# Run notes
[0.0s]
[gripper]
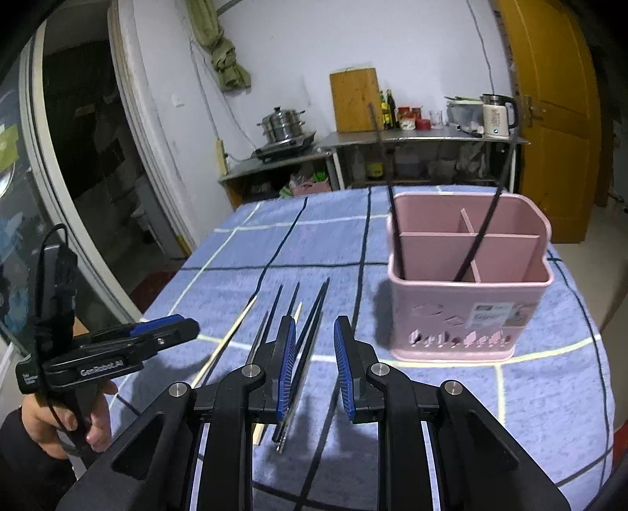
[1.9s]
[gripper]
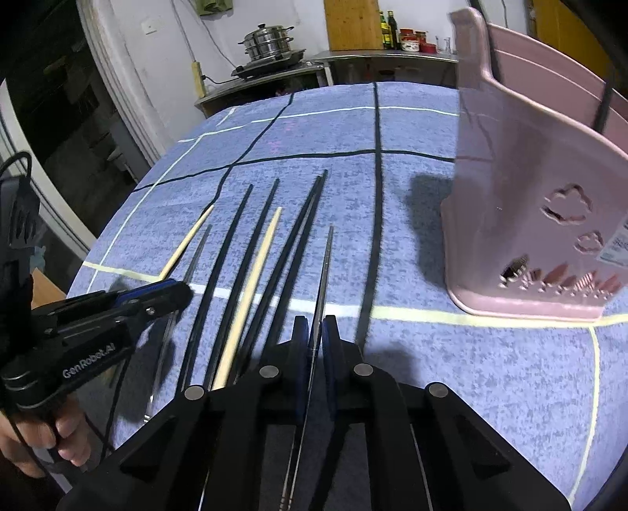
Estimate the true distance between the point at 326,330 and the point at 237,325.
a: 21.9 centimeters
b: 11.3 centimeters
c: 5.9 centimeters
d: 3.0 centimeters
c: 5.9 centimeters
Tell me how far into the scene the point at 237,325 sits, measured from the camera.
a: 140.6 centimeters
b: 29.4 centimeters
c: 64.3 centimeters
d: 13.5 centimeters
d: 13.5 centimeters
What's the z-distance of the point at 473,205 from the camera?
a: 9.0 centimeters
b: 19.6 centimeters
a: 9.0 centimeters
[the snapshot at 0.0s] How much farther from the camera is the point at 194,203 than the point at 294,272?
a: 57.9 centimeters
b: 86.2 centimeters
b: 86.2 centimeters
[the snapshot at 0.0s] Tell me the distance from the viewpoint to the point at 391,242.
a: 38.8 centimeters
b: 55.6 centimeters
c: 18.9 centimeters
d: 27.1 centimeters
c: 18.9 centimeters
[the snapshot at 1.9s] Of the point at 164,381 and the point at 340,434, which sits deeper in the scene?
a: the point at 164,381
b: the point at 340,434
a: the point at 164,381
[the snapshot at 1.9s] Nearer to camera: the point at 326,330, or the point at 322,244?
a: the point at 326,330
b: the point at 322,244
a: the point at 326,330
